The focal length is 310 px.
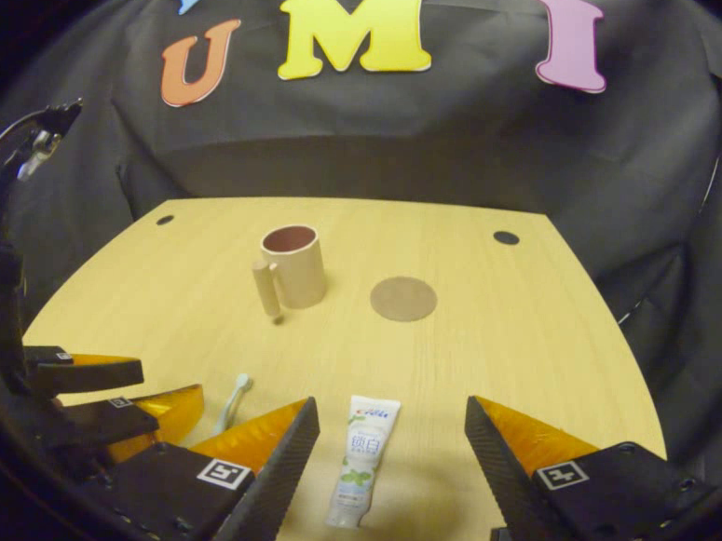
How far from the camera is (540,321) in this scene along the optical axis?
1.182 ft

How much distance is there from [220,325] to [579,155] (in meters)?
0.743

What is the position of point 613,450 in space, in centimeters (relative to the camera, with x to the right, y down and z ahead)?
(8.1, 7.0, 5.4)

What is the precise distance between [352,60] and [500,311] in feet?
2.025

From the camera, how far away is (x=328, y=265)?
49.8cm

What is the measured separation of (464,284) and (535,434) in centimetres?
37.0

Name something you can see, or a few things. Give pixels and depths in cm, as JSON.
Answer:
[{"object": "toothbrush", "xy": [240, 387], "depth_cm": 29.2}, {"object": "toothpaste", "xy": [361, 460], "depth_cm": 20.2}]

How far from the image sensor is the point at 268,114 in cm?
59.0

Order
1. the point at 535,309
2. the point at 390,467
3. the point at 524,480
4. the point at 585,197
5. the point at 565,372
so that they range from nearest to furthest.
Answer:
1. the point at 524,480
2. the point at 390,467
3. the point at 565,372
4. the point at 535,309
5. the point at 585,197

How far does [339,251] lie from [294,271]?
0.537ft

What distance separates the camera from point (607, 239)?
1.747 feet

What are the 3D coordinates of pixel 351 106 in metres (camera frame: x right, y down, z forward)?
(-0.030, -0.392, 0.549)

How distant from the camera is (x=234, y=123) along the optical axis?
61.2 cm

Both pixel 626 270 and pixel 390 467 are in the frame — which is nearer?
pixel 390 467

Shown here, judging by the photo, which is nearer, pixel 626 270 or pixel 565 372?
pixel 565 372

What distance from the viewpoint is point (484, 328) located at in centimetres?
36.3

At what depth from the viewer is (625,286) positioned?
56.2 centimetres

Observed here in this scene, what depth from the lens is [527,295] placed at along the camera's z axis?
0.411m
